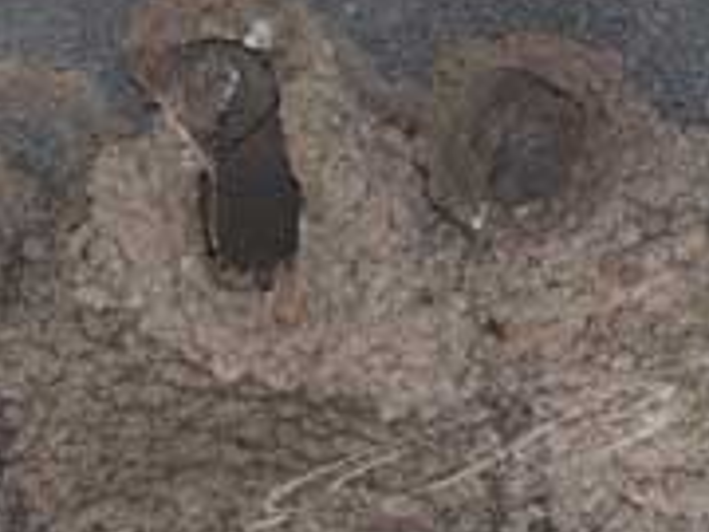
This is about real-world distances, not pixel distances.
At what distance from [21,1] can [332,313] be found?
0.61m

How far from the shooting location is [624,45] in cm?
397

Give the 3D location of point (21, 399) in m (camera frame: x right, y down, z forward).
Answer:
(-0.48, 0.19, 4.14)

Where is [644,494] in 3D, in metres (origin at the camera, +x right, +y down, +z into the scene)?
(0.40, 0.31, 3.96)

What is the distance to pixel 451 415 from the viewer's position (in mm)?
4034

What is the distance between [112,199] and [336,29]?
0.40 metres

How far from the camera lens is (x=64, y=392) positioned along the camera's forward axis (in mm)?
4113

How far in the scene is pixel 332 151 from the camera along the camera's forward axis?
3.98 metres

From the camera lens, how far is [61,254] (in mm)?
4135

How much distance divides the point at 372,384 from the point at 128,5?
24.5 inches

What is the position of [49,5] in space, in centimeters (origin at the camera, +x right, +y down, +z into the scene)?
(-42, -36, 401)

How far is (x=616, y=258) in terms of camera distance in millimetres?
4010

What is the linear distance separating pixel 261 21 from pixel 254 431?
0.57 meters

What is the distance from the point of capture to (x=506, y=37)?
3991 mm

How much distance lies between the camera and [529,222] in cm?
405

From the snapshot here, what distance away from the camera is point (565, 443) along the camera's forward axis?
4009 mm

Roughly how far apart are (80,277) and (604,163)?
0.76 meters

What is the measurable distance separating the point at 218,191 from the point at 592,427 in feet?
2.08
